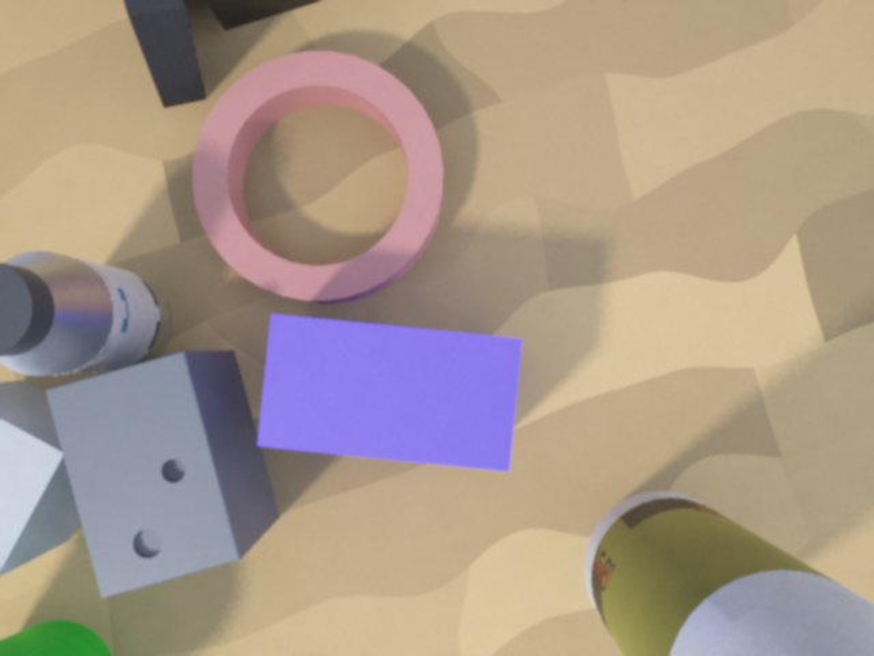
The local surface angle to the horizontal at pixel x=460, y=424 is 0 degrees.
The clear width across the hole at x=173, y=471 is 0.9 centimetres.
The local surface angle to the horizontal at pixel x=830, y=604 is 61 degrees.
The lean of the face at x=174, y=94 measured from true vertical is 0 degrees.
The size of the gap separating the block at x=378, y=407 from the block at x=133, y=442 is 1.7 centimetres.
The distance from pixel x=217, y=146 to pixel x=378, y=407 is 13.4 centimetres.
